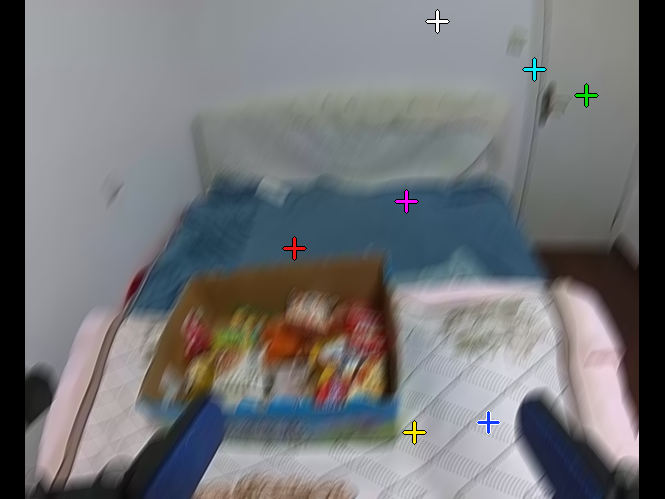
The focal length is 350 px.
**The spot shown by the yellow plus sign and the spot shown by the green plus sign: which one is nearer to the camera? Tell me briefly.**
The spot shown by the yellow plus sign.

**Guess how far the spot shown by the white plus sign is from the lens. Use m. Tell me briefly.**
Depth: 1.35m.

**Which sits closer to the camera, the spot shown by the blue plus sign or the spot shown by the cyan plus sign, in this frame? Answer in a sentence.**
The spot shown by the blue plus sign is nearer the lens.

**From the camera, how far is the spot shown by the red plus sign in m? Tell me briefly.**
Estimated at 1.36m.

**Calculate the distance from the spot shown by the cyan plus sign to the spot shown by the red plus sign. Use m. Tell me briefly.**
Around 1.44m, point to point.

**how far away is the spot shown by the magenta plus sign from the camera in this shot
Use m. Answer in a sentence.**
It's about 1.55m away.

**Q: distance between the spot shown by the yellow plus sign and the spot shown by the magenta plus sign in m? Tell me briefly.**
Looks like 1.26m.

